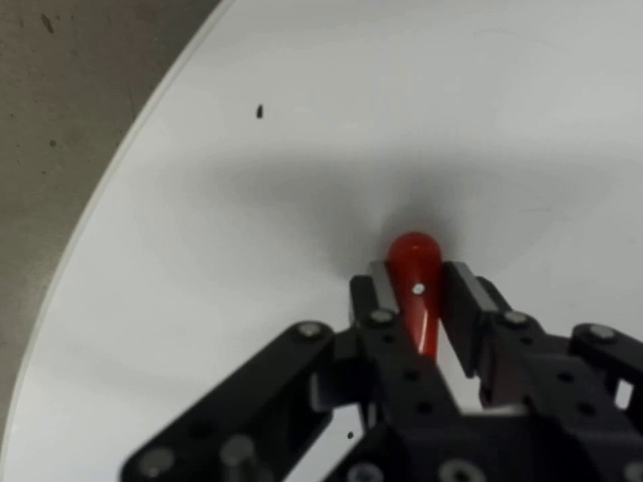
nearest pick (the point at (5,246), the point at (384,60)): The point at (384,60)
camera proximity the point at (508,395) vs the red handle @ (416,258): The point at (508,395)
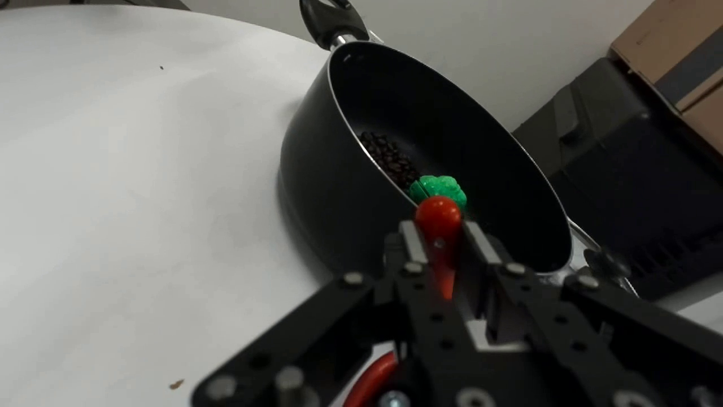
nearest pick (the spoon @ (438,217), the point at (38,146)): The spoon @ (438,217)
camera proximity the point at (321,154) vs the point at (526,99): The point at (321,154)
